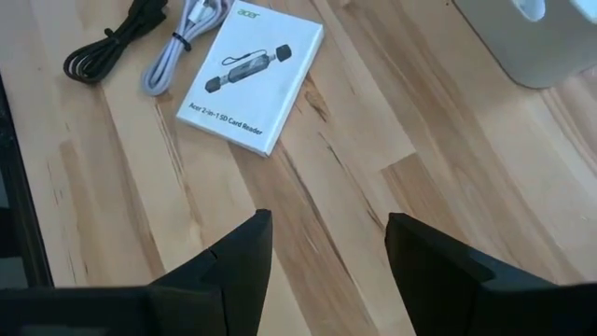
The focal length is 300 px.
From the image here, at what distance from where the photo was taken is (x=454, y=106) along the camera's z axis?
0.780 ft

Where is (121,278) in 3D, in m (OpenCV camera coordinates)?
(-0.148, 0.089, 0.243)

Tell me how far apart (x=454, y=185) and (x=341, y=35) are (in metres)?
0.156

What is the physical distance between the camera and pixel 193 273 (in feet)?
0.204

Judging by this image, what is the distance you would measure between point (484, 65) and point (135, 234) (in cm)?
31.6

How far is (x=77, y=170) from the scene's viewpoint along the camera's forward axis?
0.268m

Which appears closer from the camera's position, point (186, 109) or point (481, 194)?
point (481, 194)

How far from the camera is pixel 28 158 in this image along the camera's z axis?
0.277 meters

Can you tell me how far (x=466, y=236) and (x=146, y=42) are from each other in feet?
1.065

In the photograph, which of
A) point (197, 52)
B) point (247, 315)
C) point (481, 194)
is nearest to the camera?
point (247, 315)

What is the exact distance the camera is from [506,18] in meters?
0.209

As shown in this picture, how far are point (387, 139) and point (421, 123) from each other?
2.9cm

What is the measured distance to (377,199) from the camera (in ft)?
0.759

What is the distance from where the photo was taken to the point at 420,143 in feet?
0.773

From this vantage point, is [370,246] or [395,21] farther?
[395,21]

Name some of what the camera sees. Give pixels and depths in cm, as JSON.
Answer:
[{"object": "grey bin", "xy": [550, 38], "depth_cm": 18.3}]

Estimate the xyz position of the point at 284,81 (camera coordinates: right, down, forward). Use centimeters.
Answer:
(-1.5, -7.0, 24.3)

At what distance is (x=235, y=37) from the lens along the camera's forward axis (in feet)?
0.840
